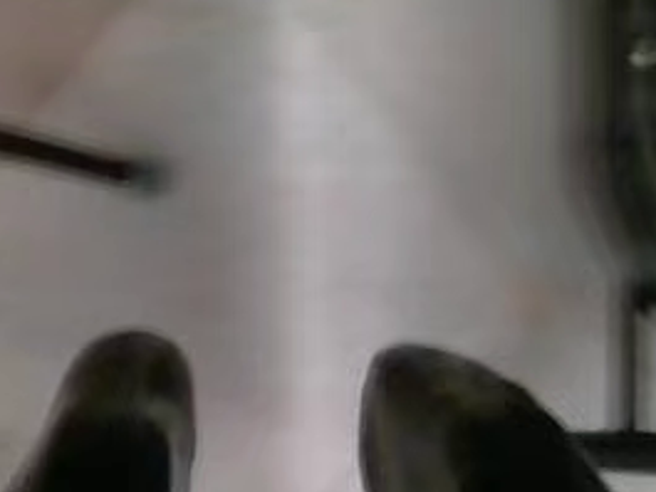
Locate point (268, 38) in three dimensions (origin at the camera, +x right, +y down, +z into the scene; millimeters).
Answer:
(-44, -147, 715)

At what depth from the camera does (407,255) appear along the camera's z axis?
68.9cm

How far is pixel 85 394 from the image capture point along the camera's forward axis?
0.271ft

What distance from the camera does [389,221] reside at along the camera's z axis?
0.693 meters

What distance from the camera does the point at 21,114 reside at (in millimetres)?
702

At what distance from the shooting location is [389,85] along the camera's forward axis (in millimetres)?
711

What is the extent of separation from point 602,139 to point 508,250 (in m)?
0.422

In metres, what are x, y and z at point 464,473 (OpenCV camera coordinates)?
(0.010, 0.017, 0.075)

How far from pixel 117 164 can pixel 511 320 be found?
0.282 m

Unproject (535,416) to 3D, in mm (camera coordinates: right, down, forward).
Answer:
(16, 14, 82)

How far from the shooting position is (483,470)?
74 mm

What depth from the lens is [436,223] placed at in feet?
2.277

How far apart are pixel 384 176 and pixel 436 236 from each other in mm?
54

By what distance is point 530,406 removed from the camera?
3.27 inches

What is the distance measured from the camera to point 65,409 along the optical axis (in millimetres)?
82
